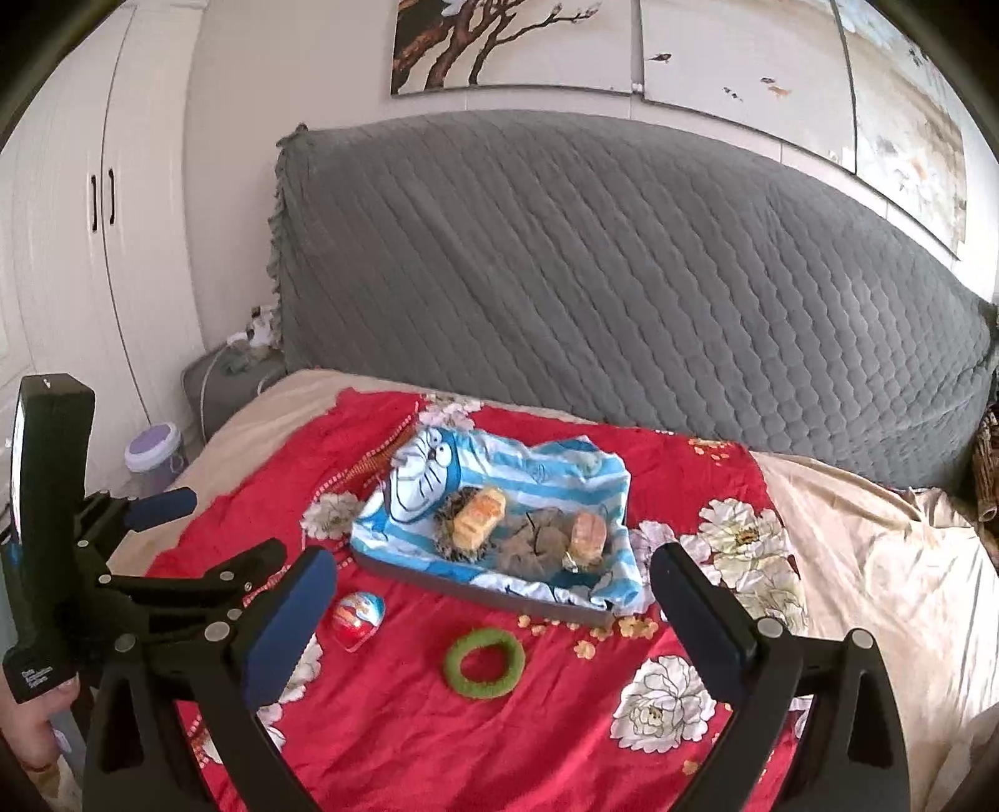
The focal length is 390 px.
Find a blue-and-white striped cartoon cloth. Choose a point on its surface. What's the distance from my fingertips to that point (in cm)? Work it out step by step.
Where the fingertips would meet: at (498, 542), depth ≈ 12.9 cm
Blue-and-white striped cartoon cloth: at (567, 475), depth ≈ 51.9 cm
Ahead = object depth - fingertip depth = 51.9 - 12.9 = 39.0 cm
Right of the fingertips ≈ 9.7 cm
Down from the fingertips ≈ 1.5 cm
Straight-line distance = √(ahead² + right² + down²) = √(39.0² + 9.7² + 1.5²) = 40.2 cm
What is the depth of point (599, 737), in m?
0.258
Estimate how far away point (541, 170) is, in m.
0.575
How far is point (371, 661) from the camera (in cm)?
32.9
